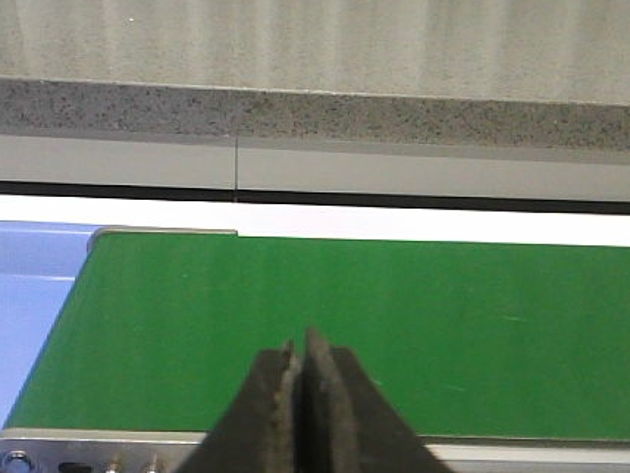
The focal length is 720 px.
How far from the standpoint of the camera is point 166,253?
371mm

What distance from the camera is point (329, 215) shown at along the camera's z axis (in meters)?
0.571

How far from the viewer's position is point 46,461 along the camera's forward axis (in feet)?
0.842

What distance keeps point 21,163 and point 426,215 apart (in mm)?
328

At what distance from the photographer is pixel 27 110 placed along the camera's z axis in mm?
545

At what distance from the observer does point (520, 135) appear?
0.565 meters

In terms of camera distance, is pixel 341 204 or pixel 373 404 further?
pixel 341 204

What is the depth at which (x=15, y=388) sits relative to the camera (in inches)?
14.62

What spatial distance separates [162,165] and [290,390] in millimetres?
492

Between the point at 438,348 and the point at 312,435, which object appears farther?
the point at 438,348

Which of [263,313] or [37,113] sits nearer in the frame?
[263,313]

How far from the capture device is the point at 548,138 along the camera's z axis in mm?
567

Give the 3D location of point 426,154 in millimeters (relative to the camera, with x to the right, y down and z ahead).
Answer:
(89, -65, 576)

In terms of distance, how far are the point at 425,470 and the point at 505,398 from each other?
0.220 m

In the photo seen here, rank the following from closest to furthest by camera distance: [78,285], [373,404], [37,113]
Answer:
[373,404] → [78,285] → [37,113]

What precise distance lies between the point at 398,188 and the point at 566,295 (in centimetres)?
25.6

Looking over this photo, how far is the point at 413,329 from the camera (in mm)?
325

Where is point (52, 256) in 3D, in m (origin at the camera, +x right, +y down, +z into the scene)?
(-0.170, 0.013, 0.462)

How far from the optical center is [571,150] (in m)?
0.574

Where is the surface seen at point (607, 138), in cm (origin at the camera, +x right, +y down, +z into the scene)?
(22.7, -7.6, 56.7)

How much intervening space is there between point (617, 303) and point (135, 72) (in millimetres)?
387

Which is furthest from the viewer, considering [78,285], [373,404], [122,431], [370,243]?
[370,243]

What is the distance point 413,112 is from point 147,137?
0.208 metres
